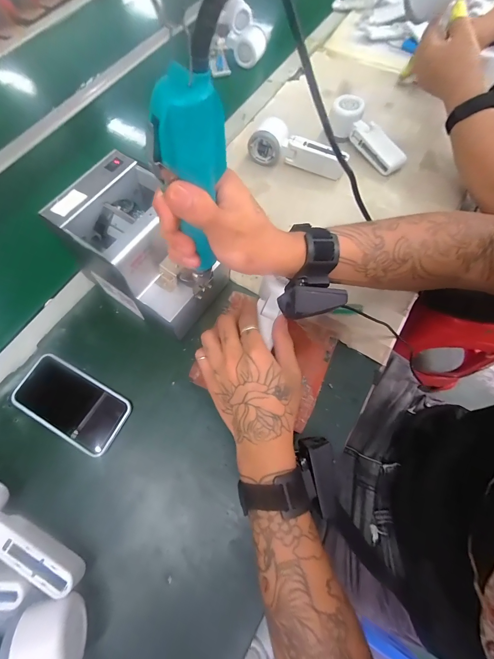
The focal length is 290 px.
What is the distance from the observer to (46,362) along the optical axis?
353 millimetres

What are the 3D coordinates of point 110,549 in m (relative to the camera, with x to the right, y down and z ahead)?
(-0.152, 0.237, 0.310)

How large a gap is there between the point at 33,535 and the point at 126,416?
0.463ft

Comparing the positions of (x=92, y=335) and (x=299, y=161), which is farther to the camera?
(x=299, y=161)

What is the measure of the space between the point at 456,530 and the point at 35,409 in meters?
0.521

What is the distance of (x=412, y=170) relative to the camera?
0.538m

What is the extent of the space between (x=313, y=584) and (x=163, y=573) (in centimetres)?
15.7

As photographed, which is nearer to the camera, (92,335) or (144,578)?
(144,578)

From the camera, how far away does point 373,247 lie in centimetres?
31.0

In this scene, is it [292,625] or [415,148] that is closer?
[292,625]

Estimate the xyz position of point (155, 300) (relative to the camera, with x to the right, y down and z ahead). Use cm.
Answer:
(-11.3, -3.5, 33.1)

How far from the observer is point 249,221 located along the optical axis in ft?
0.791

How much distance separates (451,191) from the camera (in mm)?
528

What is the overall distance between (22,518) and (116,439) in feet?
0.395

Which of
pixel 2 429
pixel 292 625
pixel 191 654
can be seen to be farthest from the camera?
pixel 2 429

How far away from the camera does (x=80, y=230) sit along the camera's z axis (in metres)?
0.308

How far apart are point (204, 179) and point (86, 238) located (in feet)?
0.643

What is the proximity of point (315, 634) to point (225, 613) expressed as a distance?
3.66 inches

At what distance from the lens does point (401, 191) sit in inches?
20.64

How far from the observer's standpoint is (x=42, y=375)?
34.6cm

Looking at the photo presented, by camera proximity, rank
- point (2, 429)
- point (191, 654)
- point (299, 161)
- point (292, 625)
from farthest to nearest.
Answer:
point (299, 161) → point (2, 429) → point (191, 654) → point (292, 625)

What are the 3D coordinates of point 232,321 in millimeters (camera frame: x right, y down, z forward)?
(-21, -11, 326)

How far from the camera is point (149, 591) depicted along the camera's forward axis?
0.301 m
